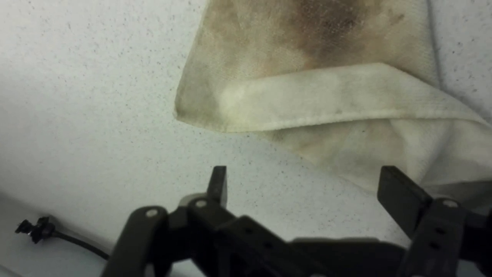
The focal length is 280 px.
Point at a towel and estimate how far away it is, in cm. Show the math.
Location: (246, 42)
Opposite edges: (182, 74), (461, 102)
Size in pixels = √((461 − 182)² + (102 − 74)²) = 280 px
Real size ≈ 20.7 cm
Depth = focal length × real size ÷ size in pixels = 280 × 20.7 ÷ 280 = 20.7 cm
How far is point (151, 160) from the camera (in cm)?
36.3
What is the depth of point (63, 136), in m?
0.408
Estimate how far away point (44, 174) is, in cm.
49.9
